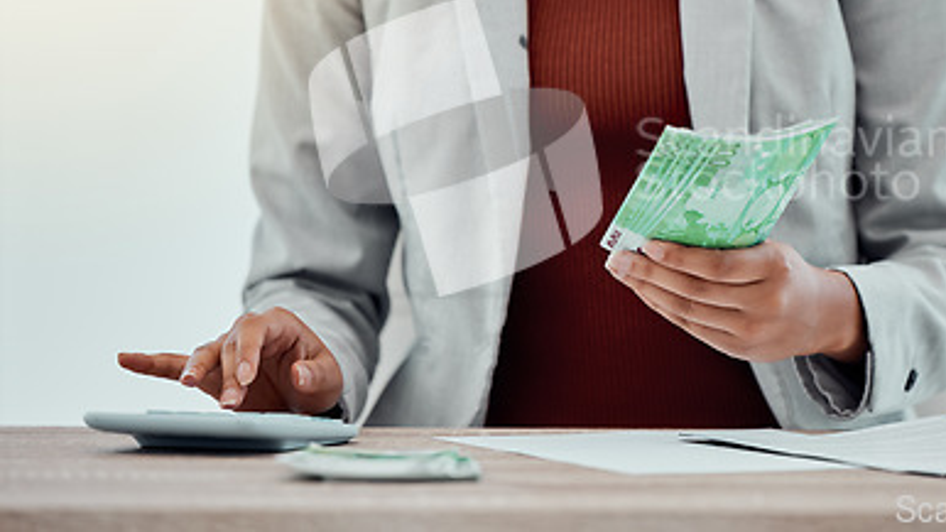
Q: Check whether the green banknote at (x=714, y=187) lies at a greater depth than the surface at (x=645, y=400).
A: No.
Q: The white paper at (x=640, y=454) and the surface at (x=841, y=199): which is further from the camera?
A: The surface at (x=841, y=199).
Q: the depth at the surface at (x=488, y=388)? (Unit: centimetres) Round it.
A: About 161 centimetres.
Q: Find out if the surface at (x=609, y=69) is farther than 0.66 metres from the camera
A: Yes.
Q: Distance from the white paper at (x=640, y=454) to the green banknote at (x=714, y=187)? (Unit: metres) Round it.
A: About 0.15 metres.
